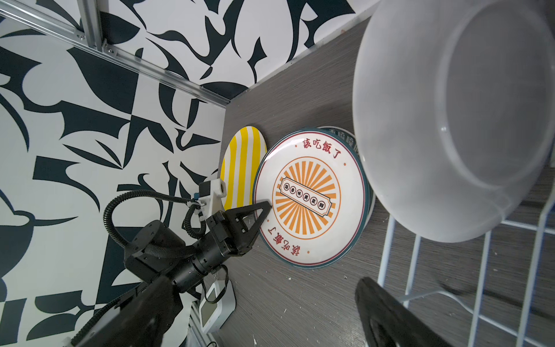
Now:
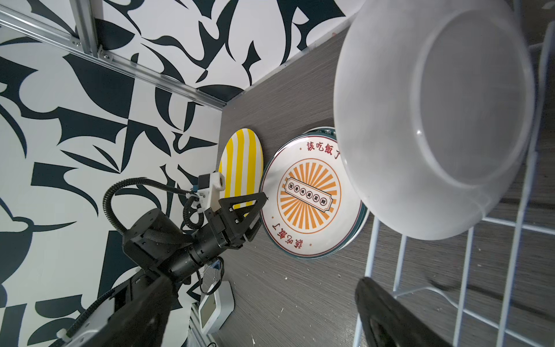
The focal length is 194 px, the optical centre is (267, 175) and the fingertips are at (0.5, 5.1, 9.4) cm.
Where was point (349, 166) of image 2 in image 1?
[368, 164]
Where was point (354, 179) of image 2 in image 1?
[372, 178]
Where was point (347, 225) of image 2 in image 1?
[347, 232]
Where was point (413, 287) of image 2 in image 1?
[424, 291]
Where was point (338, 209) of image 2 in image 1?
[337, 214]
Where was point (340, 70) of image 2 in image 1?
[359, 66]
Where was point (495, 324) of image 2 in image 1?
[511, 331]
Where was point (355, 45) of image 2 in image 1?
[375, 40]
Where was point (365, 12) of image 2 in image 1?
[383, 7]
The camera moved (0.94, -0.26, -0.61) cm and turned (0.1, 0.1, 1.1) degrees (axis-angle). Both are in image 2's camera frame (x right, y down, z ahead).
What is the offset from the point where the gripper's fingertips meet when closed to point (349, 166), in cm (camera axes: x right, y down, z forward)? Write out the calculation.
Match in image 1: (368, 164)
Lens distortion: small
Corrected for the turn = (368, 164) rotated by (-0.1, -0.1, -1.1) degrees = (367, 162)
Shift in x = 367 - 349 = 18 px
Pixels from centre = 367 - 267 = 100 px
Depth = (focal length * move right - pixels from centre * move ahead) / shift = (194 * 0.94 - 100 * (-0.61)) / 18 = (182.36 - (-61)) / 18 = 243.36 / 18 = 13.5 cm
Right of the camera = (x - centre x) * depth / focal length = (349 - 267) * 13.5 / 194 = 5.7 cm
Down from the camera = (y - centre y) * depth / focal length = (166 - 175) * 13.5 / 194 = -0.6 cm
From the fingertips = (right, down, depth) - fingertips = (5.7, -0.6, 13.5) - (0.5, 5.1, 9.4) = (5.2, -5.7, 4.1) cm
Between the fingers? no
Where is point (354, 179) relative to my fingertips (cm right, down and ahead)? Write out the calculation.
Match in image 1: (372, 178)
Lens distortion: small
Corrected for the turn = (372, 178) rotated by (-0.1, -0.1, -1.1) degrees = (372, 176)
Shift in x = 372 - 354 = 18 px
Pixels from centre = 372 - 267 = 105 px
Depth = (focal length * move right - pixels from centre * move ahead) / shift = (194 * 0.94 - 105 * (-0.61)) / 18 = (182.36 - (-64.05)) / 18 = 246.41 / 18 = 13.7 cm
Right of the camera = (x - centre x) * depth / focal length = (354 - 267) * 13.7 / 194 = 6.1 cm
Down from the camera = (y - centre y) * depth / focal length = (179 - 175) * 13.7 / 194 = 0.3 cm
From the fingertips = (right, down, depth) - fingertips = (6.1, 0.3, 13.7) - (0.5, 5.1, 9.4) = (5.6, -4.8, 4.3) cm
Between the fingers? no
